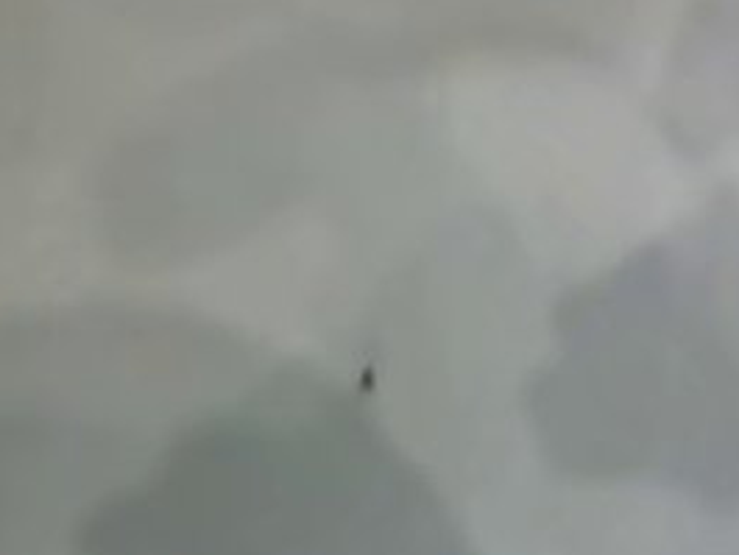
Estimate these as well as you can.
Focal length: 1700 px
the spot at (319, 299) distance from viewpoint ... 0.349 m.
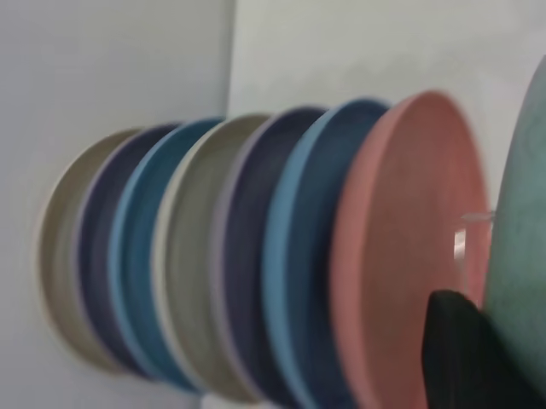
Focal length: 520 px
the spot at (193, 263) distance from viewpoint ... 0.294 m.
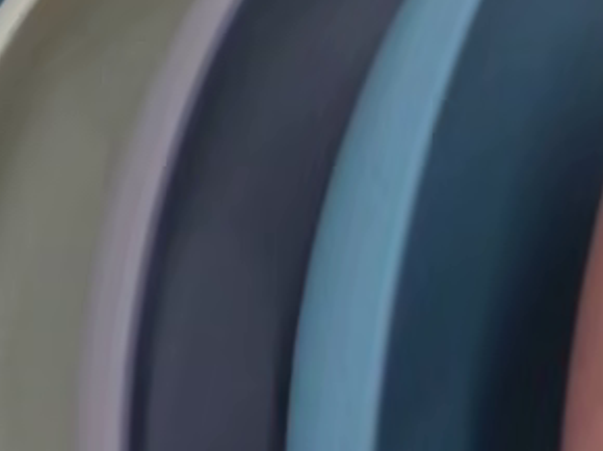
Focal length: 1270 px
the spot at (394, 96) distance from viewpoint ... 0.152 m.
